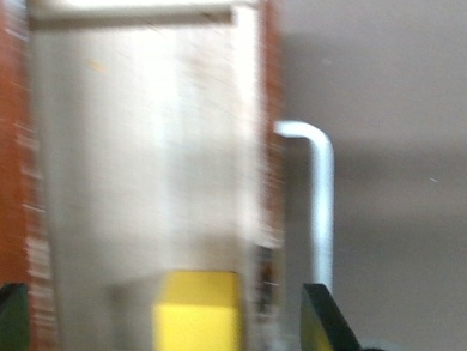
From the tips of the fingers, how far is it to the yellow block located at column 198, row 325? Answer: 117 millimetres.
